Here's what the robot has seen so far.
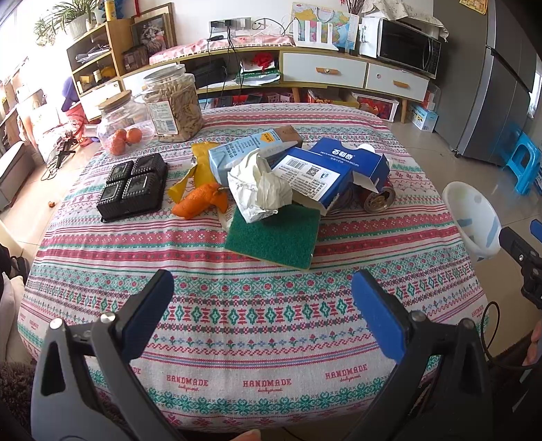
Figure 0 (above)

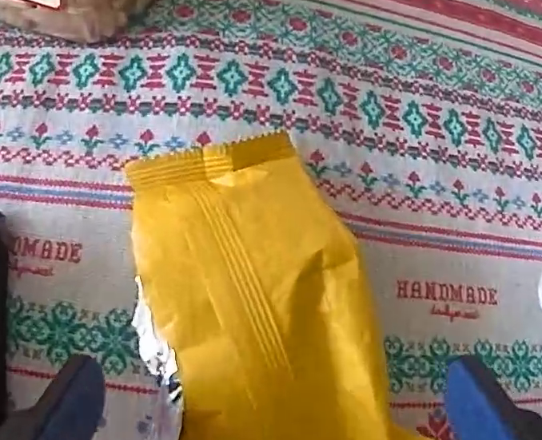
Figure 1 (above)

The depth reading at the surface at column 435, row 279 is sixteen centimetres.
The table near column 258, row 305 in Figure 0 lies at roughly twenty centimetres from the camera.
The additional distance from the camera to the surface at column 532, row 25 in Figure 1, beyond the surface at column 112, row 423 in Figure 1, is nine centimetres.
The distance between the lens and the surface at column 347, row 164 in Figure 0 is twenty-three centimetres.
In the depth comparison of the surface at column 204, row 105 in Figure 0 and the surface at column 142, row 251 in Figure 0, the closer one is the surface at column 142, row 251 in Figure 0.
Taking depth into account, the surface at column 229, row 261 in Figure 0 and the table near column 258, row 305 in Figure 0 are six centimetres apart.
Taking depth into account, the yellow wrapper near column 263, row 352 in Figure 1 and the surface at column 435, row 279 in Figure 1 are seven centimetres apart.
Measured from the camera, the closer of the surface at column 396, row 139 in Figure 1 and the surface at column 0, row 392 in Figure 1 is the surface at column 0, row 392 in Figure 1.
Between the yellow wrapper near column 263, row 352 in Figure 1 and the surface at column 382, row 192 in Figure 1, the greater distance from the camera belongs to the surface at column 382, row 192 in Figure 1.
